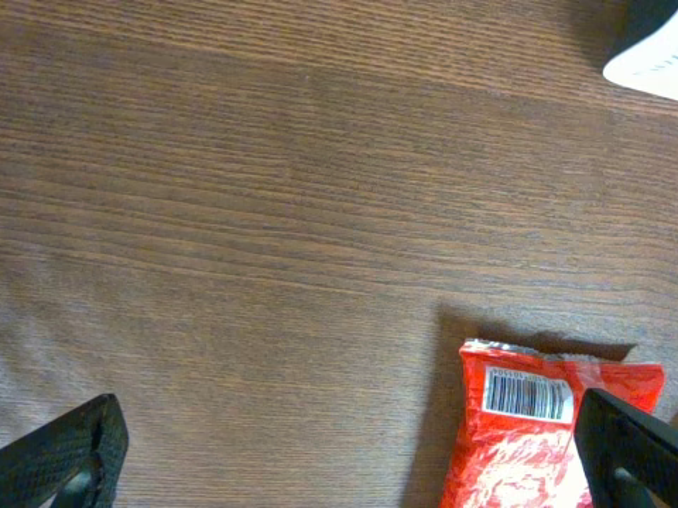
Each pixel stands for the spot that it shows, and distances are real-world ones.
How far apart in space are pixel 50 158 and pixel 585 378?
28.1 centimetres

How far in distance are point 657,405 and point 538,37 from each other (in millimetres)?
213

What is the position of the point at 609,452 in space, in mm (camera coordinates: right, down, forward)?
(49, 36, 80)

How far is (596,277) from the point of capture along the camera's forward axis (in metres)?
0.238

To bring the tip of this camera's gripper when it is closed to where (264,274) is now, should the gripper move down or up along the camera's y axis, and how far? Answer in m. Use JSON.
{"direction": "up", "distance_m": 0.024}

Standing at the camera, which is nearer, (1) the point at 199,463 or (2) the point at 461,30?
(2) the point at 461,30

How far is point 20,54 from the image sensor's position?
0.210m

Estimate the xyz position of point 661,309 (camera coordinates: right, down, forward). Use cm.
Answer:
(17.7, 3.1, 24.3)

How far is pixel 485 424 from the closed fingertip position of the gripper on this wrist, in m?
0.147

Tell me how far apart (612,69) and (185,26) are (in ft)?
0.644

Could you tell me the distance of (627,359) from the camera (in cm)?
24.7

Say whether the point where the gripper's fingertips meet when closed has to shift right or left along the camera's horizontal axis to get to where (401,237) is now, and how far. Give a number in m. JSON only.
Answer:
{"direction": "right", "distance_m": 0.029}

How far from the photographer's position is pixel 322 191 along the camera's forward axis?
0.739 ft

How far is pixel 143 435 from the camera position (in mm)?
244

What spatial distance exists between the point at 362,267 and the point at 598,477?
0.516 ft

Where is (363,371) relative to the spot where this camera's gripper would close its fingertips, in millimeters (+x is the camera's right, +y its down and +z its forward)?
(11, 28, 147)

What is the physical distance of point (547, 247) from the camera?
0.234 m

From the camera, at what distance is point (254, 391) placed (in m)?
0.242

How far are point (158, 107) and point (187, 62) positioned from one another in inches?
0.97

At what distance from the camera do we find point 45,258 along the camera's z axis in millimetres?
226

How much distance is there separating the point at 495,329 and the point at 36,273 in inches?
9.18

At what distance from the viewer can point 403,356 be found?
0.793 feet

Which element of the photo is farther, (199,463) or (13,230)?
(199,463)

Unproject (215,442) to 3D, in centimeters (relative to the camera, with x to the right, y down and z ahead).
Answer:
(-6.6, 10.1, 24.6)

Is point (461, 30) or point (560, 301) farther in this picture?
point (560, 301)
